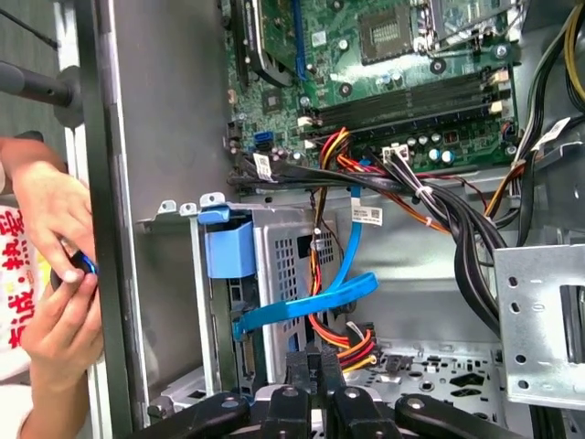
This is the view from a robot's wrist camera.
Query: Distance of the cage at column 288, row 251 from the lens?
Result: 23.6cm
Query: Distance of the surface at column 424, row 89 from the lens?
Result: 28.0cm
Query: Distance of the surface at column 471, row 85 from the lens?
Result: 26.4cm
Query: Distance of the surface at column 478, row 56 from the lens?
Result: 26.7cm
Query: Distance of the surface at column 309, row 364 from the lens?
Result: 14.5cm
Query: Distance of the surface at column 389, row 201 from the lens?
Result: 31.6cm
